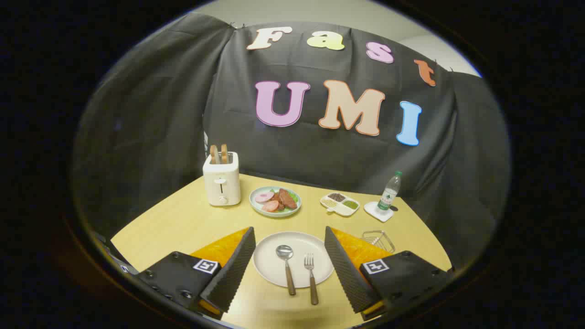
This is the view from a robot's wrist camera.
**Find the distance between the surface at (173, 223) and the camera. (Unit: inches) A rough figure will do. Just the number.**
14

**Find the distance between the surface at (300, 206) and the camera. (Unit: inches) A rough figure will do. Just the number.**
24

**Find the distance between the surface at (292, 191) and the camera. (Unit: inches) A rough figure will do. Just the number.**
27

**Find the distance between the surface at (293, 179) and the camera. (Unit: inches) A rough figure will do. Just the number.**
35

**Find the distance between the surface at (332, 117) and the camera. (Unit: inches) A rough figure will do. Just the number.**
29

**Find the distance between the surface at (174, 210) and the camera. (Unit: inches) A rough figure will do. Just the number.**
16

